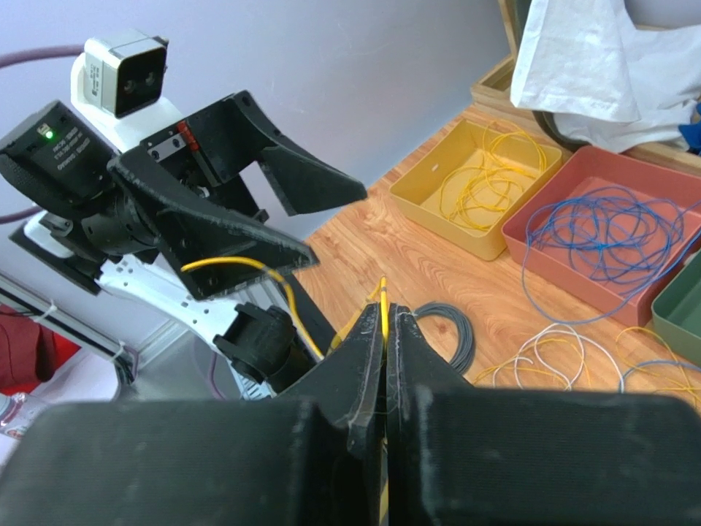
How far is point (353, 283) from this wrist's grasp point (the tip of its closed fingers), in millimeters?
604

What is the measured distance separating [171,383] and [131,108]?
604 mm

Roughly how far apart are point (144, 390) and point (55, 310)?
0.627 feet

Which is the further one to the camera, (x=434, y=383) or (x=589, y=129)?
(x=589, y=129)

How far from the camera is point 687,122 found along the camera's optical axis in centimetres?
57.9

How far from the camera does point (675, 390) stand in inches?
17.65

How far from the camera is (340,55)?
79.9cm

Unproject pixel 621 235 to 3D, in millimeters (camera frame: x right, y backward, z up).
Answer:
(349, -580, 35)

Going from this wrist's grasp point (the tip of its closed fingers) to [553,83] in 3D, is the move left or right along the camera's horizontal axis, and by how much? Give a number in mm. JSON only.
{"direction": "right", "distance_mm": 216}

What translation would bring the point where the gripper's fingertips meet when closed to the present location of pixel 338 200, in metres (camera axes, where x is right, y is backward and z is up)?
(-0.019, -0.204, 0.063)

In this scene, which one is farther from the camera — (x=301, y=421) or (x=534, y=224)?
(x=534, y=224)

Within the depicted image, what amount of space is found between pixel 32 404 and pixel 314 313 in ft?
1.388

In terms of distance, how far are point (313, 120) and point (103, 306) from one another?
48.1 centimetres

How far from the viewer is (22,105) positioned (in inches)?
25.32

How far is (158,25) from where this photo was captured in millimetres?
668

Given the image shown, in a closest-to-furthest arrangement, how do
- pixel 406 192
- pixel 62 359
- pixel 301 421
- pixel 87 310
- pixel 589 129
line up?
1. pixel 301 421
2. pixel 589 129
3. pixel 406 192
4. pixel 87 310
5. pixel 62 359

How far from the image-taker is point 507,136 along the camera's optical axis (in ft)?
2.345

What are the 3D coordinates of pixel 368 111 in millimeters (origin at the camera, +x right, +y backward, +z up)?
(35, -871, 281)

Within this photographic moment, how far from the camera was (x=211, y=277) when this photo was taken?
300mm

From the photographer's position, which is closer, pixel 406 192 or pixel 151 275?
pixel 151 275

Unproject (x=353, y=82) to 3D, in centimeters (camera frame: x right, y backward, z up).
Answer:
(0.7, -83.2, 31.9)

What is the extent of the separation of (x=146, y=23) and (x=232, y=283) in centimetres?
53.6

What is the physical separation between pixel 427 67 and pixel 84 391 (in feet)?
2.840

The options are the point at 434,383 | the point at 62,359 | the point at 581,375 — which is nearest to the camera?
the point at 434,383

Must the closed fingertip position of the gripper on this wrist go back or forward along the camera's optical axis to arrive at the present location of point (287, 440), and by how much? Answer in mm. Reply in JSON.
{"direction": "back", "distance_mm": 116}

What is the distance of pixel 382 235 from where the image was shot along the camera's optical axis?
2.588 ft

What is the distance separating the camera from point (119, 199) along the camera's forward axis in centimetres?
35.3
